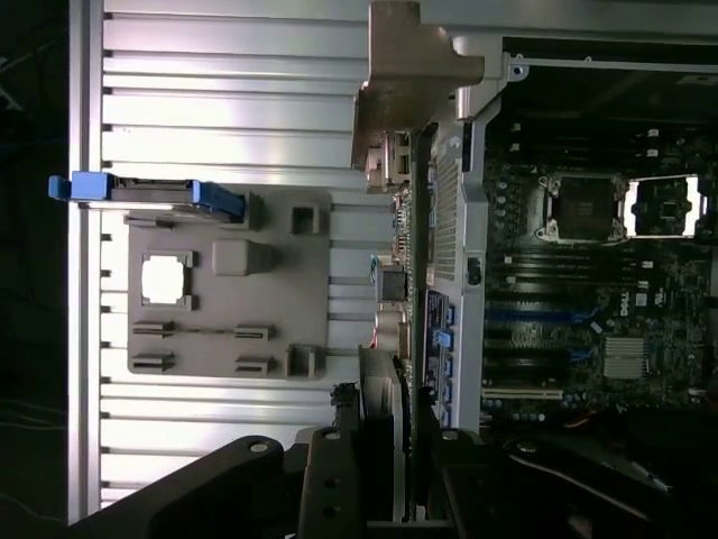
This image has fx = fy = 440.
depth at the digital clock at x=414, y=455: not in view
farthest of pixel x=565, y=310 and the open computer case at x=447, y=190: pixel x=565, y=310
